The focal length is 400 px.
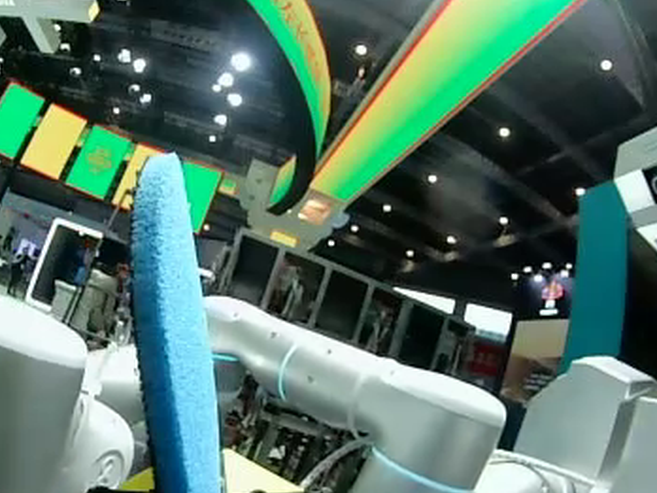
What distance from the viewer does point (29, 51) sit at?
4982 millimetres

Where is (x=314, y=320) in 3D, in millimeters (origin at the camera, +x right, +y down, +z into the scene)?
(-83, 446, 2417)

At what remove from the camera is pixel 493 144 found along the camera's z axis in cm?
585.4

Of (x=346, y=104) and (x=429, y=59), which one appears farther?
(x=346, y=104)

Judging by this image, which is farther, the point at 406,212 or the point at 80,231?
the point at 406,212

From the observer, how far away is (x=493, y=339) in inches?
274.41

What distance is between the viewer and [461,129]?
580.4 centimetres

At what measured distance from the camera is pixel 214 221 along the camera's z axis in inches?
272.36

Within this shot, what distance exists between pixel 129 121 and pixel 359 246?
16.323 ft

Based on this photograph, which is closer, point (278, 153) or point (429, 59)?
point (429, 59)

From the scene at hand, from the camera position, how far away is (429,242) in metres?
8.012

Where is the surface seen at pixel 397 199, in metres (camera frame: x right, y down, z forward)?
(1.330, -0.906, 7.540)

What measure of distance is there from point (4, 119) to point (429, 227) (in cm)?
832.8

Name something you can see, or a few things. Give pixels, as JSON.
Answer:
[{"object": "insole", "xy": [174, 424]}]

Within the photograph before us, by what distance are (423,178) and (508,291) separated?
114.19 inches

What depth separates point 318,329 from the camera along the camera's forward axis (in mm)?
2417

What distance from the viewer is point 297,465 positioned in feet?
7.821

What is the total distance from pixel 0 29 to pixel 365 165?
6.615m
